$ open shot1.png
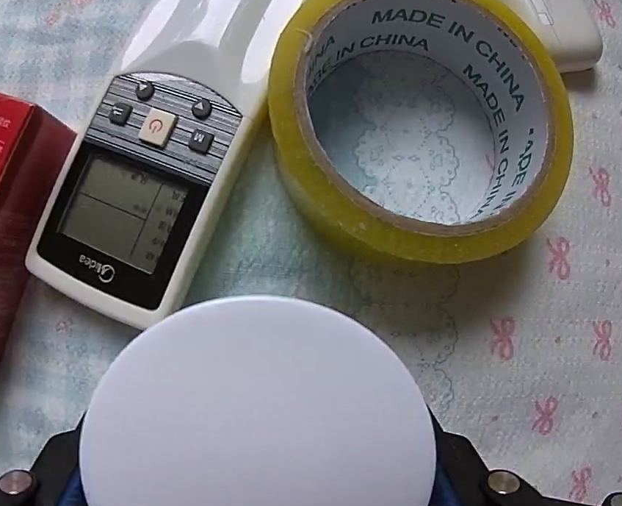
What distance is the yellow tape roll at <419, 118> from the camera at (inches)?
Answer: 6.2 inches
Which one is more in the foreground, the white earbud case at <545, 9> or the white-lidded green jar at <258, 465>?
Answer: The white-lidded green jar
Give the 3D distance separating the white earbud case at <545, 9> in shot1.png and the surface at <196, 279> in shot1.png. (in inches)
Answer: 6.9 inches
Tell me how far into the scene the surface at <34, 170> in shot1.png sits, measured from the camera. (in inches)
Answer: 5.0 inches
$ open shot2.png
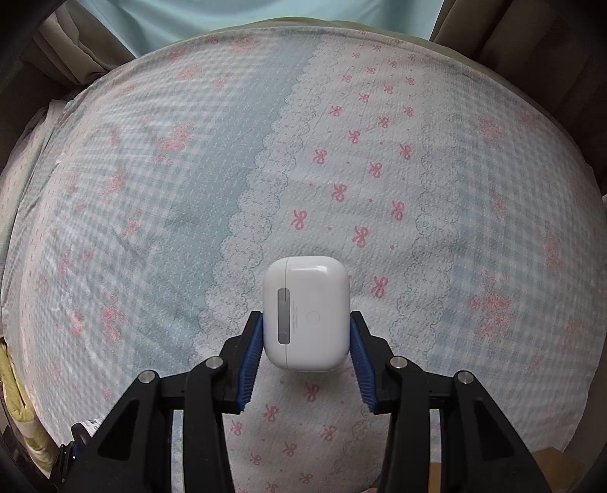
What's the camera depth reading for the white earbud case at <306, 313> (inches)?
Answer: 4.0 inches
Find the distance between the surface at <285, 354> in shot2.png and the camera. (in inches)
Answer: 3.9 inches
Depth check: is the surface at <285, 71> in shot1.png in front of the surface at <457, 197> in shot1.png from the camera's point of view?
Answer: Yes
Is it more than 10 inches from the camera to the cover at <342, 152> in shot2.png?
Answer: No
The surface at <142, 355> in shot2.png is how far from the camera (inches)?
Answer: 6.9 inches
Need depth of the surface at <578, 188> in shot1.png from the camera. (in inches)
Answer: 6.2 inches
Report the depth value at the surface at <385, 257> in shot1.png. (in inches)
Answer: 5.0 inches
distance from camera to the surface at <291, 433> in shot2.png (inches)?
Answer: 5.9 inches
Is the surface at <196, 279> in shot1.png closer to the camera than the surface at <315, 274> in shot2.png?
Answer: No
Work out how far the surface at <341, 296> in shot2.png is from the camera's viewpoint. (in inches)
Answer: 4.1 inches
